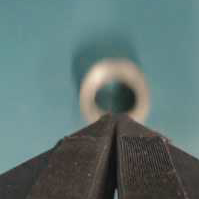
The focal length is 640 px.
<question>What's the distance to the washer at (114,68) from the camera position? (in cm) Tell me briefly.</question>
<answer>21.0cm or so.</answer>
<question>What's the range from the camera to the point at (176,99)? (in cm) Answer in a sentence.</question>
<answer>It's about 22.0cm away.</answer>
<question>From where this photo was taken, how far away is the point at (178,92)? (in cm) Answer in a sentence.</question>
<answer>The point at (178,92) sits about 22.0cm away.</answer>
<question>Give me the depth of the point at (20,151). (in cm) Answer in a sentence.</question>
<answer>The point at (20,151) sits about 22.2cm away.</answer>
